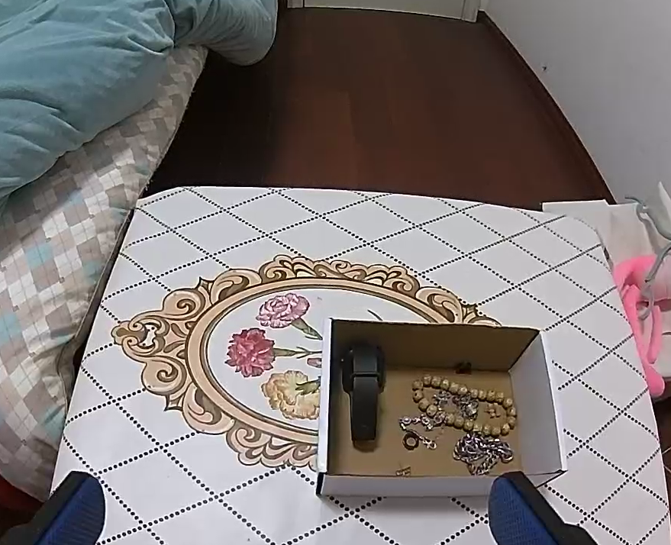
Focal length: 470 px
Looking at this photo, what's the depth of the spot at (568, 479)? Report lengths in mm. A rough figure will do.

347mm

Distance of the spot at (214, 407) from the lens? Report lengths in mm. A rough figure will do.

372mm

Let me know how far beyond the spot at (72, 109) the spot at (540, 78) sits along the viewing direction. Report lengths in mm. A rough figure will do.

1124mm

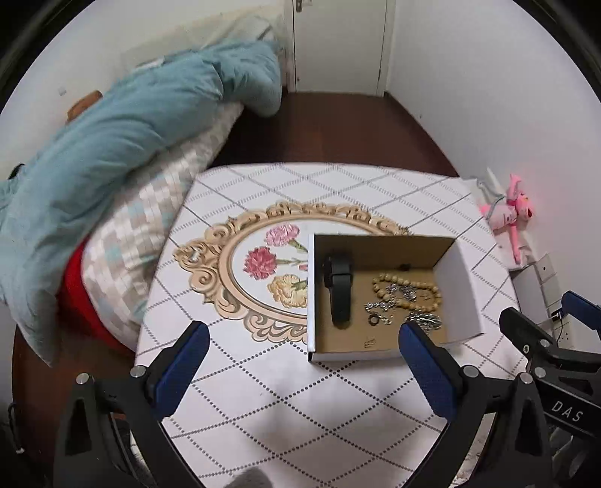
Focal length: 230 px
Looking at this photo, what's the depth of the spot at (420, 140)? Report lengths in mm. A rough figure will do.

1330mm

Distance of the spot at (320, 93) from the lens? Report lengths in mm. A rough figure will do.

1782mm

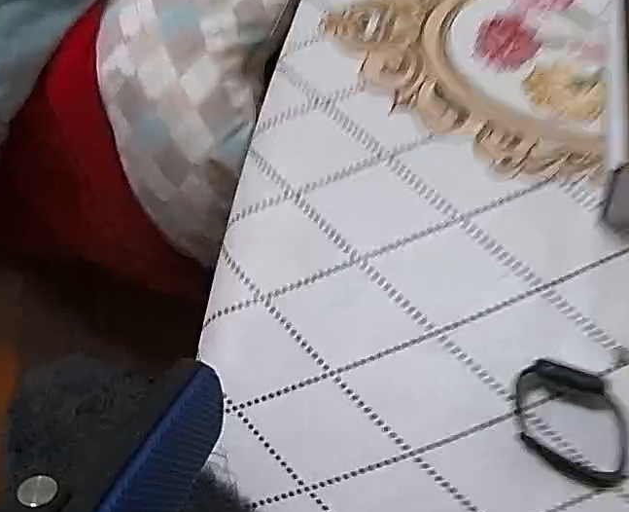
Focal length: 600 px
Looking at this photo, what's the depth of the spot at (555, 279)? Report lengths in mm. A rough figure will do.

309mm

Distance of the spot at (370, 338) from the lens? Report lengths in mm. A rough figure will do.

333mm

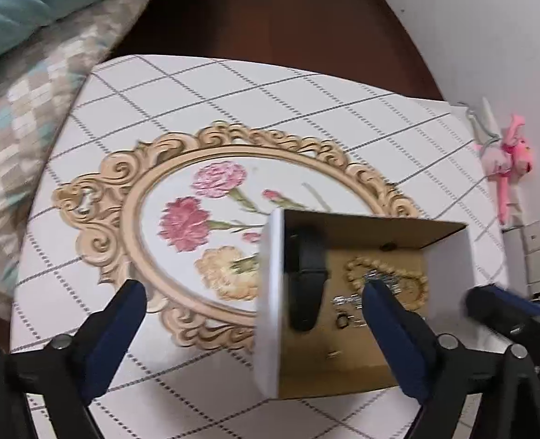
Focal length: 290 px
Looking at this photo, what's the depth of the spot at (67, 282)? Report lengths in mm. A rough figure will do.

196mm

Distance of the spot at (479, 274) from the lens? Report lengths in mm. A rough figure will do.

281mm

